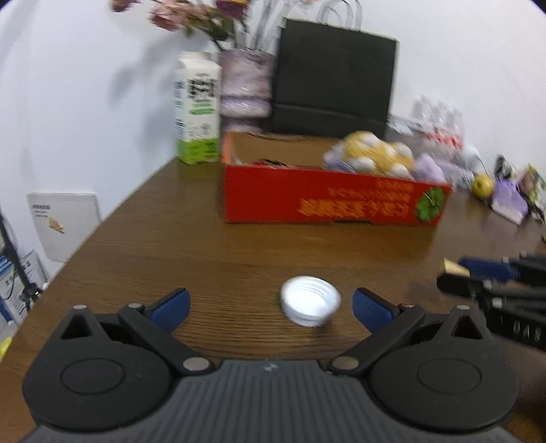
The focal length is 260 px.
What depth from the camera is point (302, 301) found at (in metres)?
0.176

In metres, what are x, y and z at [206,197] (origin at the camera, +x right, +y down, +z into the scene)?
(-0.093, -0.043, 0.355)

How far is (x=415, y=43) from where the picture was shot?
0.467 metres

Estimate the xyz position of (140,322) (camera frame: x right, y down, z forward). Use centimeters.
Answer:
(-4.7, 3.4, 7.8)

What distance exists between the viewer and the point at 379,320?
0.105 meters

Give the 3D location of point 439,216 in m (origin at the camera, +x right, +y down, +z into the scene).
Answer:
(0.260, -0.016, 0.333)

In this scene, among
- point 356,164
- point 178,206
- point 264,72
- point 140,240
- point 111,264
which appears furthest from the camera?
point 264,72

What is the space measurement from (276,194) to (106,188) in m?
0.677

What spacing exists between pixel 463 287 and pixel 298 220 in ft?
0.655

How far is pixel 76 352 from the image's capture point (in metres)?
0.050

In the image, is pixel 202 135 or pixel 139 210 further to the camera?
pixel 202 135

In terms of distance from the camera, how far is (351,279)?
22.6 cm

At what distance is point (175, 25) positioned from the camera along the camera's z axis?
0.306 m

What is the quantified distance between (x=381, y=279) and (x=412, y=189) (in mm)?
147

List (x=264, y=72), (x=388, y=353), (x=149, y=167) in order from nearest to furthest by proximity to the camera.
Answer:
(x=388, y=353), (x=264, y=72), (x=149, y=167)

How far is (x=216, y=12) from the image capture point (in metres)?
0.348

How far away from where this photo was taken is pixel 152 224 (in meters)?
0.279

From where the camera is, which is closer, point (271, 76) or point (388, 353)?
point (388, 353)

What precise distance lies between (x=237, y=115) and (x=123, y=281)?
400 mm

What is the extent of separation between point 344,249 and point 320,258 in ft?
0.112

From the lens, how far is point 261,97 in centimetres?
47.4

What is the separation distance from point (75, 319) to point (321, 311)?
14.9 cm

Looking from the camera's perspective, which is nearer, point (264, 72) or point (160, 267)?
point (160, 267)
